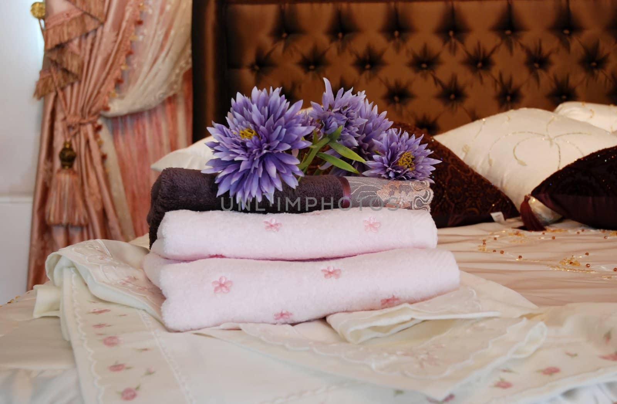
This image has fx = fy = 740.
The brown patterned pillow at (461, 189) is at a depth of 150 centimeters.
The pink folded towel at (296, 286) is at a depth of 85 centimeters.
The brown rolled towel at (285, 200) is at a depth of 94 centimeters.
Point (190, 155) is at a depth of 156 centimeters.
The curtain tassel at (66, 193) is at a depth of 191 centimeters.
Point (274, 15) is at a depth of 193 centimeters.
